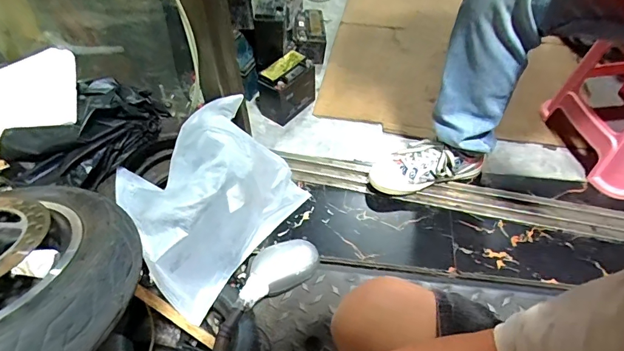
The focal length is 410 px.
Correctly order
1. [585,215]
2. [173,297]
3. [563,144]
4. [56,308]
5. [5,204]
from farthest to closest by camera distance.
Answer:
[563,144] → [585,215] → [173,297] → [5,204] → [56,308]

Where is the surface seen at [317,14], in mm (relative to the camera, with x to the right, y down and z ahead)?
(17, -475, 1220)

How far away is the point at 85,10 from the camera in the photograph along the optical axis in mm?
796

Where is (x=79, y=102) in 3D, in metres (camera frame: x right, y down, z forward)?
(-0.422, -0.131, 0.749)

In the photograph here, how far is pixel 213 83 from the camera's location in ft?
2.64

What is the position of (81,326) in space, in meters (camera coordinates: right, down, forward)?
(-0.158, 0.103, 0.282)

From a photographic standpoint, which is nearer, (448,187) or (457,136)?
(457,136)

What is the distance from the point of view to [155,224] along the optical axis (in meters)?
0.69

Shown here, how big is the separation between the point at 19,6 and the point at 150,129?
0.39 metres

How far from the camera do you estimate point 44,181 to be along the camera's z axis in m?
0.68

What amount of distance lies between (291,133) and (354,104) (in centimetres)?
21.0

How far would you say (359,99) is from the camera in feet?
3.71

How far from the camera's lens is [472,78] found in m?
0.76

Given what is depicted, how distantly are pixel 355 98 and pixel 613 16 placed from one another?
58.6cm

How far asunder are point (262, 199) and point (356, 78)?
0.54 metres

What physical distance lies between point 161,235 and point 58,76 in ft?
1.22

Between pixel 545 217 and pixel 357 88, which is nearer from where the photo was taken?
pixel 545 217

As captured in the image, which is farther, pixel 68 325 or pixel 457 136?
pixel 457 136

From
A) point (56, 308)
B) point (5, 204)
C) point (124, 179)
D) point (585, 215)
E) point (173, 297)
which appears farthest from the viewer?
point (585, 215)

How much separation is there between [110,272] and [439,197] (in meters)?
0.75

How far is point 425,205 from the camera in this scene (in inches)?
35.59

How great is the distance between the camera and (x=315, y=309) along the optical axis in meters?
0.78

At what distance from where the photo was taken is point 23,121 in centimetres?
76.3
